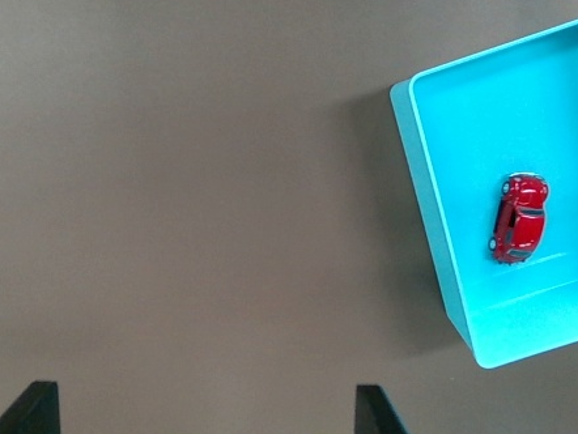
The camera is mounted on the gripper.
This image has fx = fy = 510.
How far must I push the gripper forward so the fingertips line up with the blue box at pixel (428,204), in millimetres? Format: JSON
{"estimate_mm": 370}

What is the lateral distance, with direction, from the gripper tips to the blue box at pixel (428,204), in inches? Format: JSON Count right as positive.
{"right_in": 8.1}

